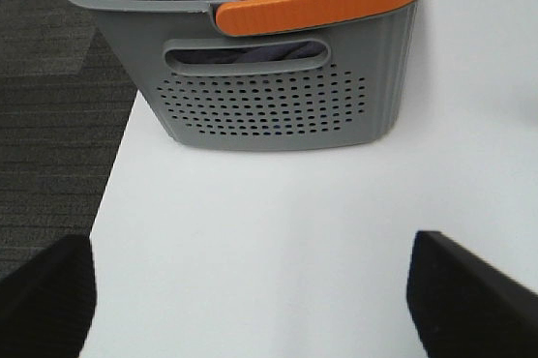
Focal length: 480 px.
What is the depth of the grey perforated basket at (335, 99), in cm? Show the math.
Physical span ≈ 27.0 cm
Edges: (70, 0), (398, 104)
Span in pixels = √((398 - 70)² + (104 - 0)²) = 344 px
Depth = focal length · physical span / span in pixels = 480 · 27.0 / 344 = 37.7 cm
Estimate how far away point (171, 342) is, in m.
0.38
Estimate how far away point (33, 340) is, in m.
0.09
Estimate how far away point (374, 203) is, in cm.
41.0
